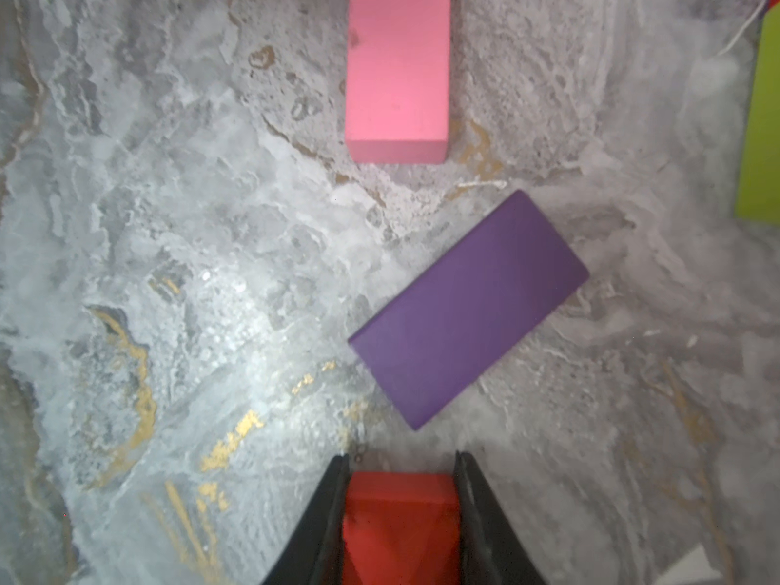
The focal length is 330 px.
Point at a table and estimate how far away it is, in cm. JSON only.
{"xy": [156, 253], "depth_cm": 10.4}
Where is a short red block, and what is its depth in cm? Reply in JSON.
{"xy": [399, 522], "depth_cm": 7.7}
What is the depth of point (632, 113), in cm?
10.1
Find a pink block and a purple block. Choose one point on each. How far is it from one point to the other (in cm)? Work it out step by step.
Pink block: at (395, 76), depth ≈ 8.9 cm
Purple block: at (465, 309), depth ≈ 8.5 cm
Difference across the image ≈ 6.1 cm
Depth difference = 8.9 − 8.5 = 0.4 cm
Distance = √(difference across the image² + depth difference²) = √(6.1² + 0.4²) = 6.1 cm
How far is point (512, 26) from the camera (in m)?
0.103
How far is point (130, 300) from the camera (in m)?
0.103
